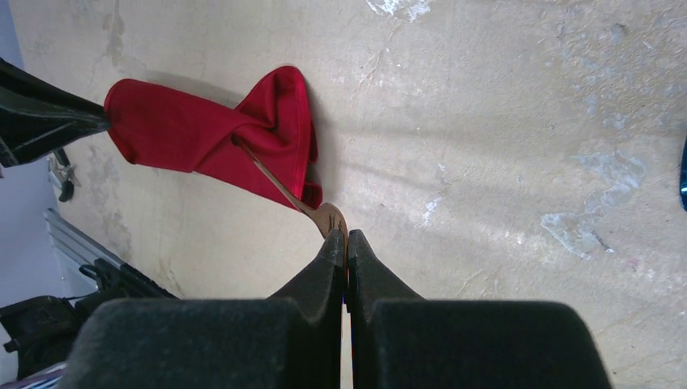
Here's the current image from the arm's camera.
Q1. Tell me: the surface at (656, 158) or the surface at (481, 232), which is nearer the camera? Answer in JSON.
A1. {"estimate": "surface at (656, 158)"}

